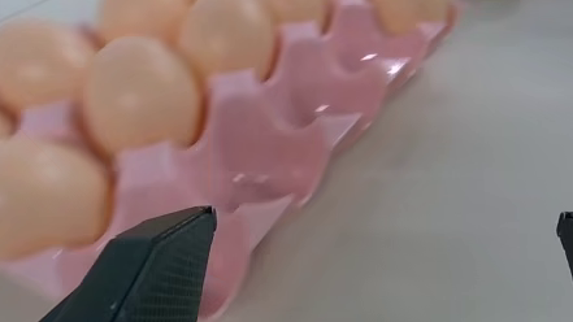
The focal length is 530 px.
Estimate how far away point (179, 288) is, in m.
0.08
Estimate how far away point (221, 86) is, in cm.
17.4
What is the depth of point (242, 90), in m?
0.17
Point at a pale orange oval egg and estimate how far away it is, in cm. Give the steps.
Pixel: (140, 98)
Edges: (82, 99), (196, 87)
Size in the image = √((196 − 82)² + (99 − 87)²) = 115 px
True size ≈ 3.4 cm
Depth = focal length × true size ÷ size in the image = 530 × 3.4 ÷ 115 = 15.7 cm
